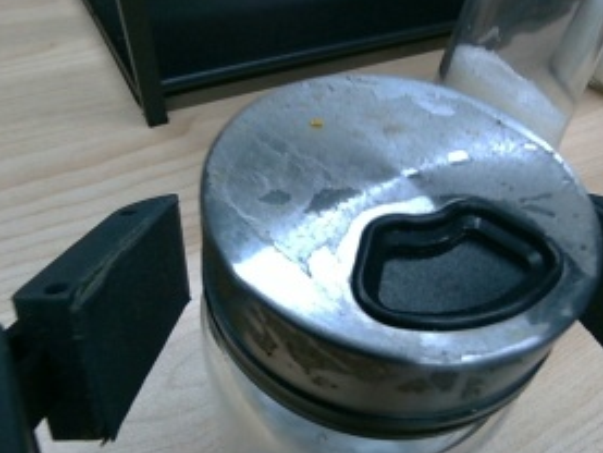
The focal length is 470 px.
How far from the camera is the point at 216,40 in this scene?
0.270 m

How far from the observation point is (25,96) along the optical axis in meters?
0.247

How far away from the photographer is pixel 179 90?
0.244 m

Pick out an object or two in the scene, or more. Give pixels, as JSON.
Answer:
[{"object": "metal-lidded glass jar", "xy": [388, 273]}]

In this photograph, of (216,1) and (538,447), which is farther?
(216,1)

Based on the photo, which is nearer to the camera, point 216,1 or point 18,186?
point 18,186

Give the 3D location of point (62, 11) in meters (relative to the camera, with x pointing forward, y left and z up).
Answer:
(0.313, 0.153, 0.138)

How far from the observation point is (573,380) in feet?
0.536

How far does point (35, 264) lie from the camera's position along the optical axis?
0.177 meters

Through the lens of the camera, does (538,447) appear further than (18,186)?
No

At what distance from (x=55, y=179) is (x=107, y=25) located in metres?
0.116

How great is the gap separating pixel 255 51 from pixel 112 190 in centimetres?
11.5

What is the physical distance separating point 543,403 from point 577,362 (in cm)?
2.5

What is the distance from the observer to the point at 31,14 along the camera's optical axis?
307 mm

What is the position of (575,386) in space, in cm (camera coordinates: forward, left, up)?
(16.2, -9.8, -5.7)

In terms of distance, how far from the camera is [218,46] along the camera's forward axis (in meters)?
0.265

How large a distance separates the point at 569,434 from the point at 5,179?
0.235 m

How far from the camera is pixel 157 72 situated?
0.233 m
